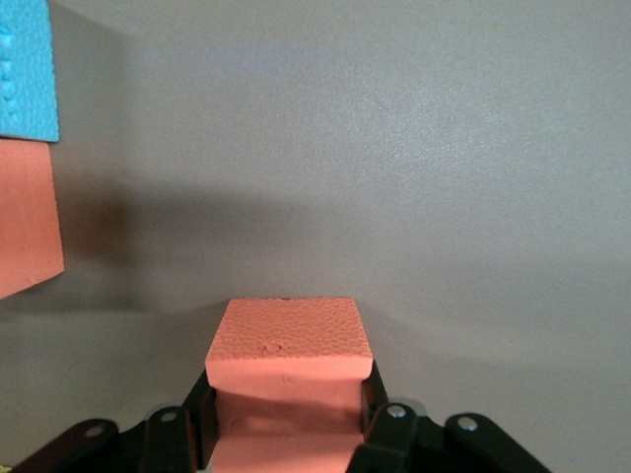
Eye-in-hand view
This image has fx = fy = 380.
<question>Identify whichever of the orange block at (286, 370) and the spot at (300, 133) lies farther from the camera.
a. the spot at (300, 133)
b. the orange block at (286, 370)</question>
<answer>a. the spot at (300, 133)</answer>
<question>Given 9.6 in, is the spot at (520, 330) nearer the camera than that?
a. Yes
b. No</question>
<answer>a. Yes</answer>
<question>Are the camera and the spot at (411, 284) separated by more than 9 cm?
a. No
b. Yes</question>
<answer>b. Yes</answer>
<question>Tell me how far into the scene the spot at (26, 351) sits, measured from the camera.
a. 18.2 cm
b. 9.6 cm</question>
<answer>a. 18.2 cm</answer>
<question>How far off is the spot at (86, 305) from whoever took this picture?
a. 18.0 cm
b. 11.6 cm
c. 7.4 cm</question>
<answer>a. 18.0 cm</answer>
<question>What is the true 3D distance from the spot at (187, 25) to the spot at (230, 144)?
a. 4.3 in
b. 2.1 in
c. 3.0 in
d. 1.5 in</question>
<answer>b. 2.1 in</answer>
